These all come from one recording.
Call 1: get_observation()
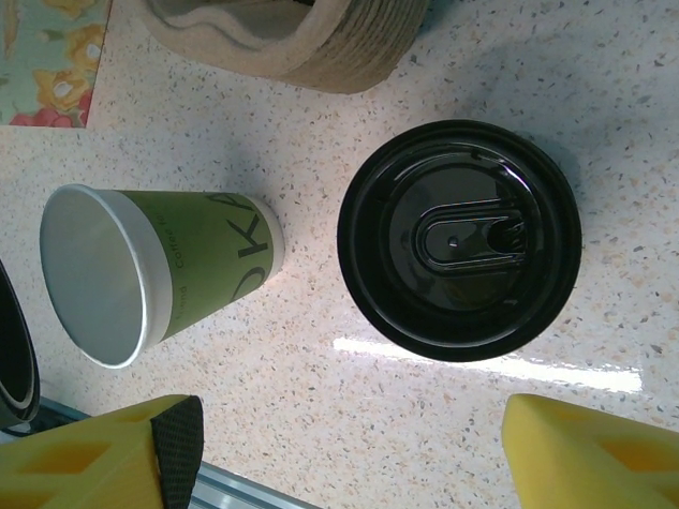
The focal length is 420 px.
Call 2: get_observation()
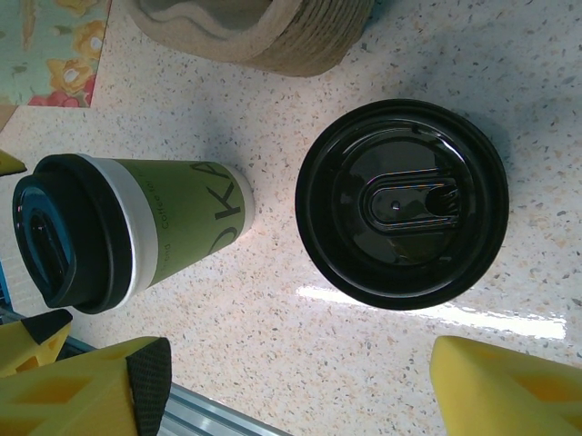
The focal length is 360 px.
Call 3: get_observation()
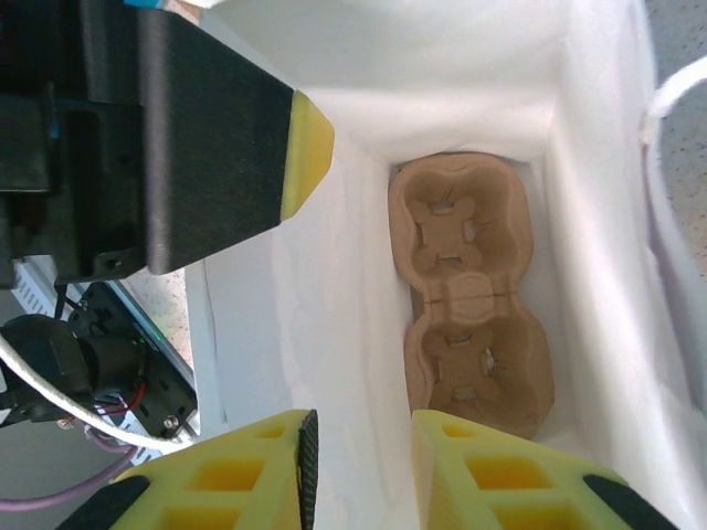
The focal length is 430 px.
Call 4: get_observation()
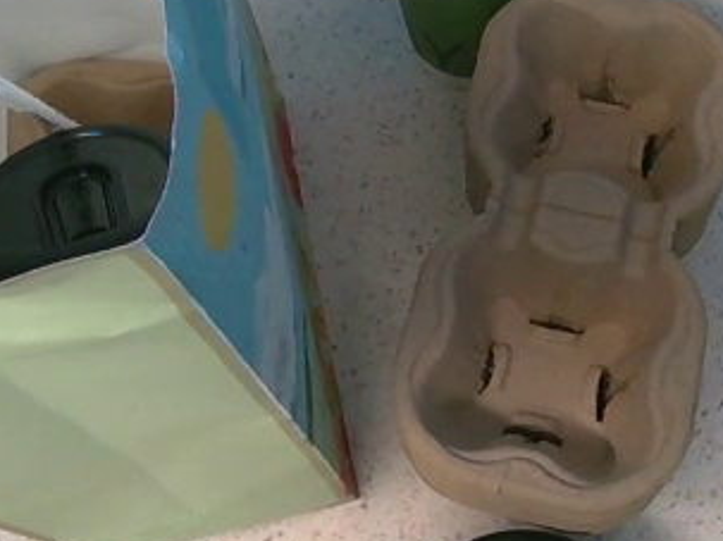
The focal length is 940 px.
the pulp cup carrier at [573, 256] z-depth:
34.0 centimetres.
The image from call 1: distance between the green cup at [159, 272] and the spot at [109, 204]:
3.6 centimetres.
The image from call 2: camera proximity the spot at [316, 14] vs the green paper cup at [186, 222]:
The spot at [316, 14].
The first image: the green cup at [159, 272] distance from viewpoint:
18.0 centimetres.
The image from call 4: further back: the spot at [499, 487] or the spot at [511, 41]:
The spot at [511, 41].
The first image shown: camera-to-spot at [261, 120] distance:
26.1 centimetres.
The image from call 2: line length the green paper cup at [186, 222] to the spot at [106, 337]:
34.4 centimetres.
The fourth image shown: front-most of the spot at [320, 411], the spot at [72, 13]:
The spot at [320, 411].
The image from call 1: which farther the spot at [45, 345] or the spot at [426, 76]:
The spot at [45, 345].
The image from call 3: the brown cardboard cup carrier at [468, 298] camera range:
30.9 centimetres.
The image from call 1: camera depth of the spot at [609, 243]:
17.6 centimetres.
